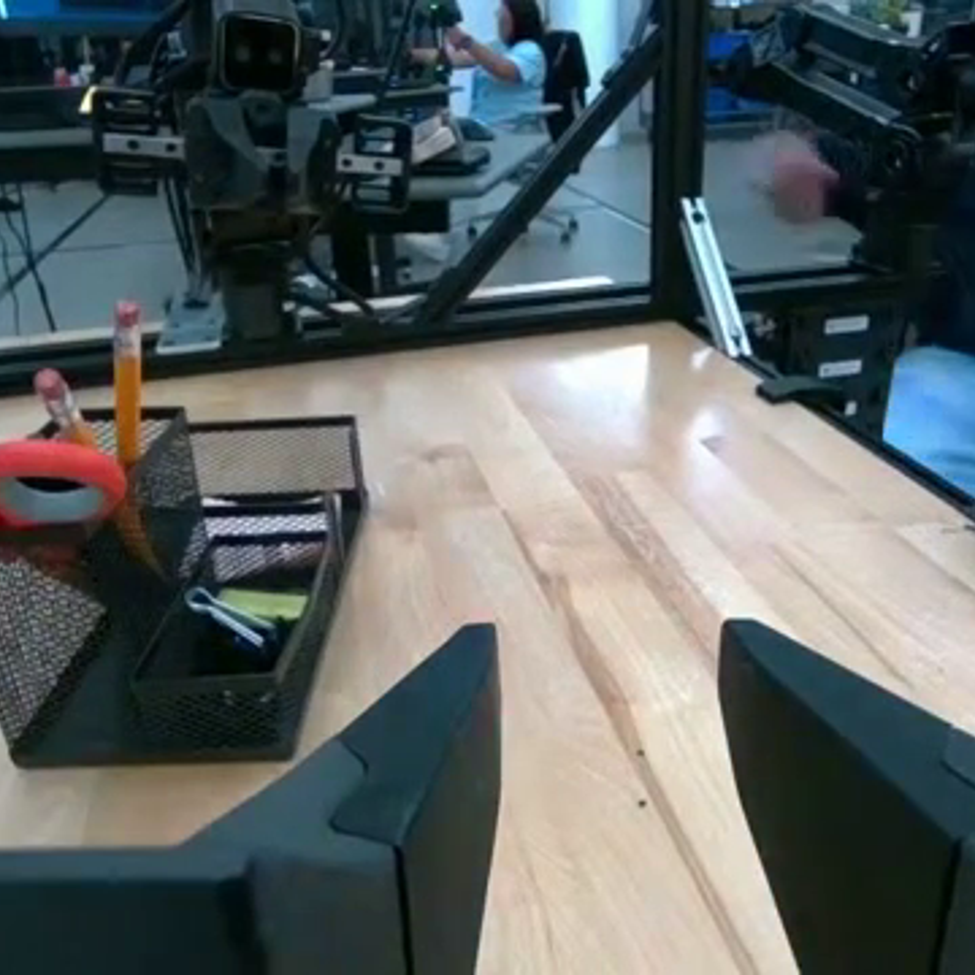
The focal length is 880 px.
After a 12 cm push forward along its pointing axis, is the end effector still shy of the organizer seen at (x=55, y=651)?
yes

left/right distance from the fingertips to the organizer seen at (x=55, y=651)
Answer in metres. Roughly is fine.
left 0.19 m

